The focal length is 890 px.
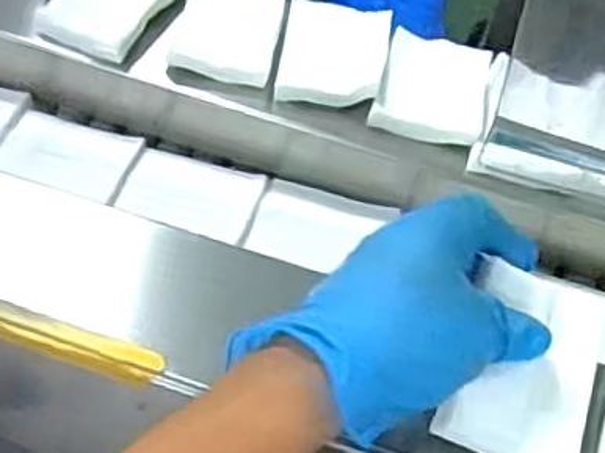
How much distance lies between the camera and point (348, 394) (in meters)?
0.329

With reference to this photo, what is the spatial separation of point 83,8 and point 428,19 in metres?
0.511

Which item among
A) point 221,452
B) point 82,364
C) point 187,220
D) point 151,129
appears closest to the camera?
point 221,452

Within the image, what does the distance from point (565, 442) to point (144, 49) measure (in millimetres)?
377

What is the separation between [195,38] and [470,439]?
342mm

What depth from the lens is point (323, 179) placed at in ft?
2.074

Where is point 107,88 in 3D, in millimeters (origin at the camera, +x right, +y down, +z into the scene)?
(-140, -99, 635)

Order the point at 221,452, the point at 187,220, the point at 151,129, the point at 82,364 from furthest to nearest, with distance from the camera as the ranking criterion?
the point at 151,129
the point at 187,220
the point at 82,364
the point at 221,452

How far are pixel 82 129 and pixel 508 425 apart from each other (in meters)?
0.358

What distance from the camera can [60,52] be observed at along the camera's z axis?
0.601 metres

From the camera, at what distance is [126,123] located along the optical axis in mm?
643

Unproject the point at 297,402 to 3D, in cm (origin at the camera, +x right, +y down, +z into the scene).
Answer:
(-0.2, 6.7, 33.5)

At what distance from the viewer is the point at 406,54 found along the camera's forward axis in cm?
60.2

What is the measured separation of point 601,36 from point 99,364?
58.5 cm

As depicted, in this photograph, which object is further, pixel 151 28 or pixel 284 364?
pixel 151 28

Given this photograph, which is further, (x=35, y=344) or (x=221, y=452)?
(x=35, y=344)

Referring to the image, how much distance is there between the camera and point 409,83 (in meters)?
0.579

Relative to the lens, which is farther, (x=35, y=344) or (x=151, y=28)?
(x=151, y=28)

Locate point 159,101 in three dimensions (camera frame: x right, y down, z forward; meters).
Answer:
(-0.103, -0.090, 0.638)

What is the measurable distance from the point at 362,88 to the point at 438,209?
17.9 centimetres

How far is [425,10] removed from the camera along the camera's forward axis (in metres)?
1.024

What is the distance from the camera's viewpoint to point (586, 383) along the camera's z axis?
0.435m

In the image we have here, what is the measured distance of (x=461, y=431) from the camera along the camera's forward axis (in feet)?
1.352
